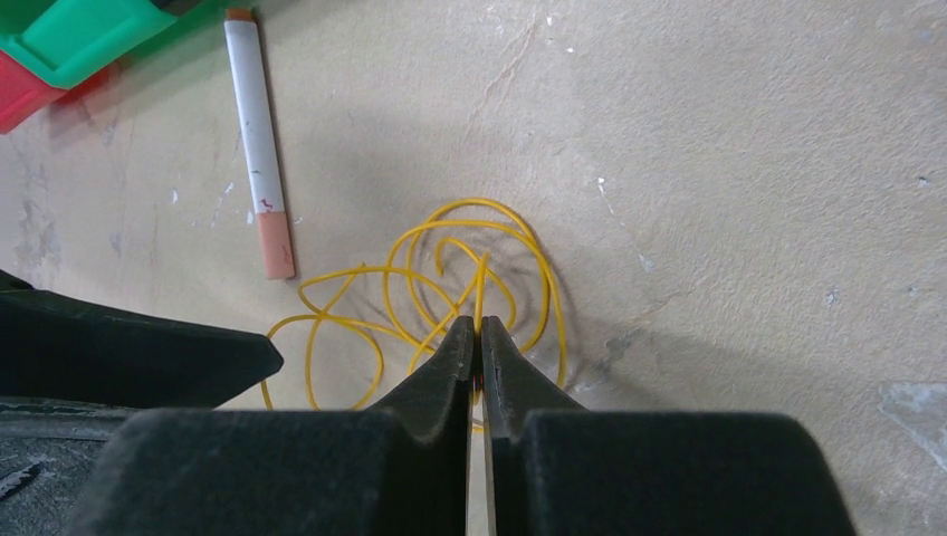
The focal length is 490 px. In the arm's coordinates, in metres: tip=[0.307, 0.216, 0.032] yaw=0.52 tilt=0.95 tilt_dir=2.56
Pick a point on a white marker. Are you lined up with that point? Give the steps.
White marker: at (258, 145)
Spot straight below the gripper: (513, 315)
Offset right in the image ≈ -0.124 m
Offset up in the image ≈ 0.067 m
Image right, in the arm's axes = (cos(yaw), sin(yaw)) = (cos(0.52), sin(0.52)) = (0.868, 0.497)
Image up, in the arm's axes = (-sin(yaw), cos(yaw)) = (-0.497, 0.868)
Move = offset right × image right + offset up × image up = -0.124 × (0.868, 0.497) + 0.067 × (-0.497, 0.868) = (-0.141, -0.003) m
Goal = tip + move = (0.307, 0.216) + (-0.141, -0.003) = (0.166, 0.213) m
Distance to move = √((-0.141)² + (-0.003)²) = 0.141 m
Lined up (within 0.02 m)? 0.141 ≥ 0.02, so no
